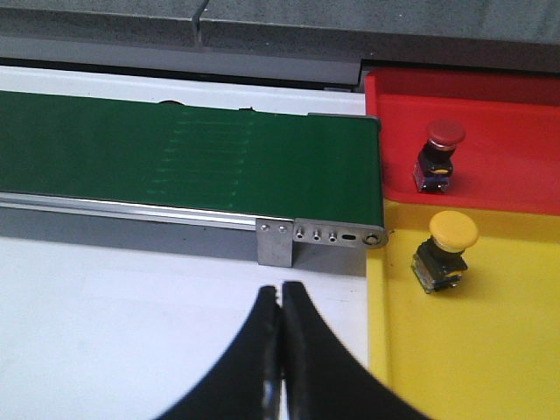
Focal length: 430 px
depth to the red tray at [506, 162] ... 51.4 cm
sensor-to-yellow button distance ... 34.8 cm
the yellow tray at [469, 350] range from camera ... 35.9 cm
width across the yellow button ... 3.6 cm
